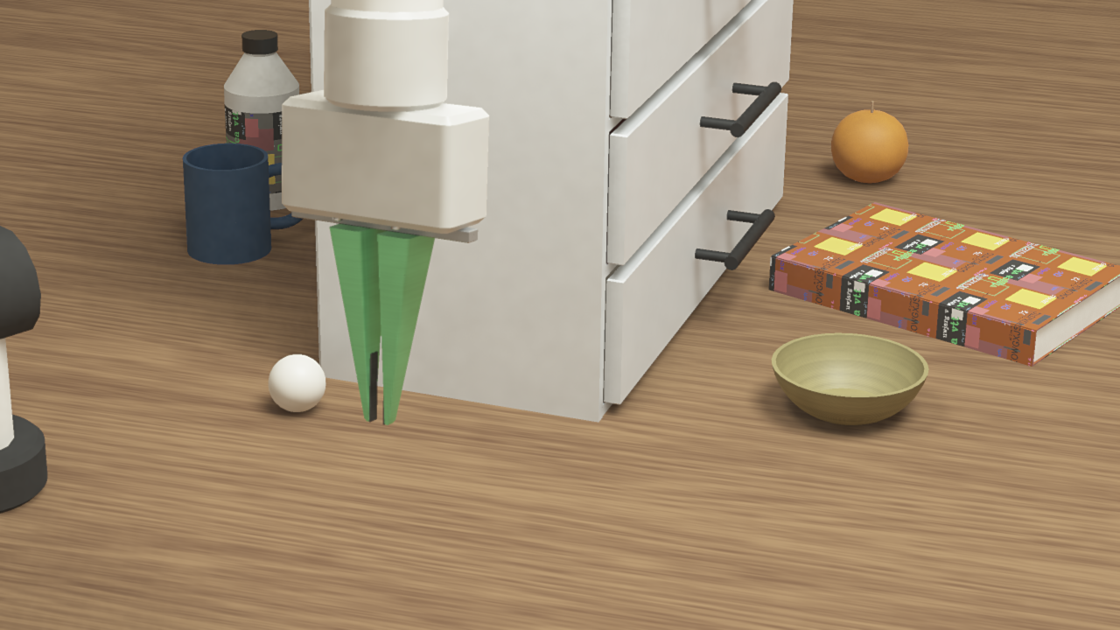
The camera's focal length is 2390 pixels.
Comparing the book at pixel x=949, y=282 and the spot at x=1057, y=65, the more distant object is the spot at x=1057, y=65.
The bowl at pixel x=849, y=376 lies at roughly 170 cm from the camera.
The depth of the mug at pixel x=229, y=203 is 189 cm.
Looking through the camera, the ball at pixel x=297, y=383 is about 164 cm away.
Relative to the camera, the spot at x=1004, y=371 sits at a depth of 174 cm.
Of the spot at x=766, y=118 and the spot at x=161, y=5, the more distant from the viewpoint is the spot at x=161, y=5.
The estimated depth of the spot at x=1034, y=297 from the camera is 179 cm.
The picture puts the spot at x=410, y=394 at a depth of 169 cm.
